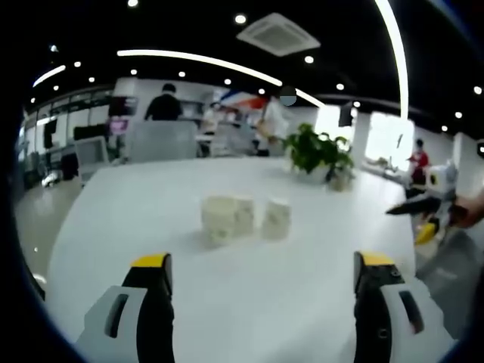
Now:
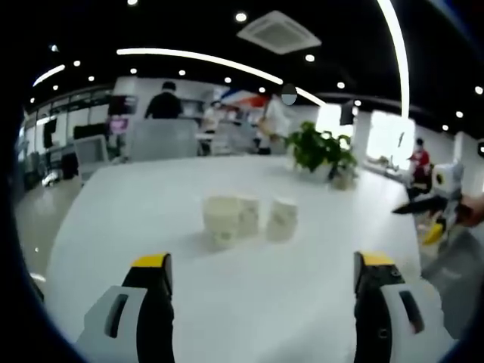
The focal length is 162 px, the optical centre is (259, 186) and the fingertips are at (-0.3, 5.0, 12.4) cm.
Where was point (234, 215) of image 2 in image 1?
[230, 214]
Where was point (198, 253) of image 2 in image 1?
[196, 251]
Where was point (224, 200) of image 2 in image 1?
[222, 200]
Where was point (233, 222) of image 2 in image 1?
[229, 221]
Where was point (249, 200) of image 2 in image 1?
[245, 200]
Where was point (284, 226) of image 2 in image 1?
[278, 225]
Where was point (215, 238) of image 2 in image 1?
[212, 236]
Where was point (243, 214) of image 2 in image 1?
[239, 213]
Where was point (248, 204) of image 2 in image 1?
[244, 204]
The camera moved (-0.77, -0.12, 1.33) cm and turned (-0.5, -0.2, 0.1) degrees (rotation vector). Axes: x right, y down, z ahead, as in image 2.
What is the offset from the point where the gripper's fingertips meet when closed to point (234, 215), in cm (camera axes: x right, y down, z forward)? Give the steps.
Match in image 1: (230, 214)
Lens distortion: small
Without the rotation = (230, 214) rotated by (0.5, 0.2, -0.1) degrees = (231, 213)
Disparity in x = 231 − 234 = -3 px, too small to triangulate
Depth by eye ≈ 25.3 cm
Right of the camera ≈ -4.0 cm
Down from the camera ≈ 4.7 cm
From the fingertips = (right, down, depth) − fingertips = (-4.0, 4.7, 25.3) − (-0.3, 5.0, 12.4) = (-3.7, -0.3, 12.9) cm
Between the fingers? no
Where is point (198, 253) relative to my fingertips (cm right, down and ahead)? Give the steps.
Match in image 1: (196, 251)
Lens distortion: too large to triangulate
Depth by eye ≈ 25.6 cm
Right of the camera ≈ -10.9 cm
Down from the camera ≈ 12.0 cm
From the fingertips = (right, down, depth) − fingertips = (-10.9, 12.0, 25.6) − (-0.3, 5.0, 12.4) = (-10.6, 7.0, 13.2) cm
Between the fingers? no
